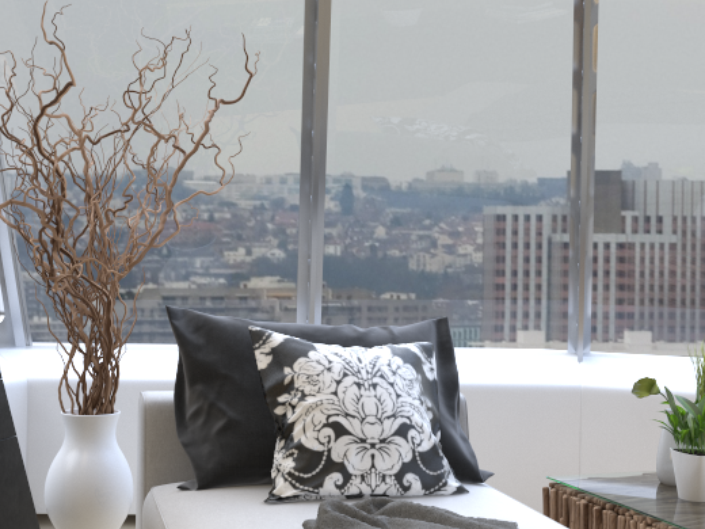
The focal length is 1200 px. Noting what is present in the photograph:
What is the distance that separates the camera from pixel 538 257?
5.66 metres

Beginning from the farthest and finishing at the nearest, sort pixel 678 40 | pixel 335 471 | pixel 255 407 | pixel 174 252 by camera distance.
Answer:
pixel 174 252 → pixel 678 40 → pixel 255 407 → pixel 335 471

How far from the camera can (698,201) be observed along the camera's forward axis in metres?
5.33

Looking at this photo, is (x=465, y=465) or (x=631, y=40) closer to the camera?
(x=465, y=465)

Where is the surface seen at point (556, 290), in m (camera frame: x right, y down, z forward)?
(0.97, 0.12, 5.71)

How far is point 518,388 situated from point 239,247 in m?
1.43

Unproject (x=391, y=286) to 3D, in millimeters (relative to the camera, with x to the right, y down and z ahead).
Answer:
(182, 105, 5668)

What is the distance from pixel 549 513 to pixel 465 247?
173cm

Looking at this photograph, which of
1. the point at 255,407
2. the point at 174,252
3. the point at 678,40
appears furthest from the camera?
the point at 174,252

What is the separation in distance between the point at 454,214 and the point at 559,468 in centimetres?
124

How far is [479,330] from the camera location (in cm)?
575

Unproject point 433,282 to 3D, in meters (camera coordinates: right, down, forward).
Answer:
(0.38, 0.09, 5.67)

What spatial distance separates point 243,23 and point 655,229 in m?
2.07

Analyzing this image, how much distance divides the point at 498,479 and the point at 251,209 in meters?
1.64

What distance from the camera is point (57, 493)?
441 centimetres

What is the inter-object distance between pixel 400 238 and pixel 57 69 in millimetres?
1721

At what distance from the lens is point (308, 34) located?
208 inches

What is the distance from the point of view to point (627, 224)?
551cm

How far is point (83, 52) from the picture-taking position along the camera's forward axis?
5.27m

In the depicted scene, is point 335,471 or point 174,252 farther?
point 174,252

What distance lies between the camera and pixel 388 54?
534 centimetres

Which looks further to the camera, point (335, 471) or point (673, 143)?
point (673, 143)

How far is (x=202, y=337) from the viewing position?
13.1ft
